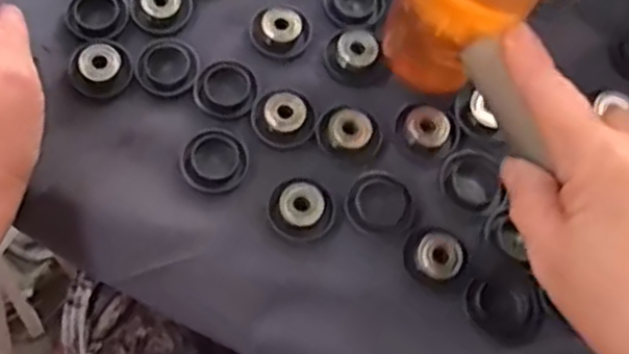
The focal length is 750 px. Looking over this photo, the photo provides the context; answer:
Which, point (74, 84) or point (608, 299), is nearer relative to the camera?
point (608, 299)

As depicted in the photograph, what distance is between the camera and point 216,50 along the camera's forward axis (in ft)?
1.321

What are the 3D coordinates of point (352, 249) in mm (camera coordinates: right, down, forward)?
(18, 35, 369)

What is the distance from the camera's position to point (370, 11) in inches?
16.59

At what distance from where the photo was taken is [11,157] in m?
0.329

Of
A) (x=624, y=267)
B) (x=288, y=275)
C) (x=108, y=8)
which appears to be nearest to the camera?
(x=624, y=267)

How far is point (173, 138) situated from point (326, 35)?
104 millimetres

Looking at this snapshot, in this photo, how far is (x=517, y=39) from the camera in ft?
1.070

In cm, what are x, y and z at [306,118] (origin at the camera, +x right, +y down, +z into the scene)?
(-0.4, -3.0, 38.6)

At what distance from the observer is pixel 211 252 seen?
0.364 metres

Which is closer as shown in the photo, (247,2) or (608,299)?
(608,299)

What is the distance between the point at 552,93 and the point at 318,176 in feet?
0.416

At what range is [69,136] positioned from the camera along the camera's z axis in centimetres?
37.4

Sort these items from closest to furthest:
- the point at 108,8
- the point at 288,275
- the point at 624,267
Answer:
the point at 624,267 → the point at 288,275 → the point at 108,8

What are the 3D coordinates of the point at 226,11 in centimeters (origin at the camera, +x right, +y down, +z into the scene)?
(-4.9, -9.3, 41.3)

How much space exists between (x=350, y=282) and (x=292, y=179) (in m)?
0.059

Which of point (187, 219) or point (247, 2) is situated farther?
point (247, 2)

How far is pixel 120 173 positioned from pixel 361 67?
140 mm

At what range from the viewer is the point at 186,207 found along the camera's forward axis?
369 millimetres

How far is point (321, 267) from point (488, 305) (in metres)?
0.079

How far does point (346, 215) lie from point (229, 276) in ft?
0.212

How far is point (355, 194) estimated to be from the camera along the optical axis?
37.7 cm

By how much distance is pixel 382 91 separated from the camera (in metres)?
0.410
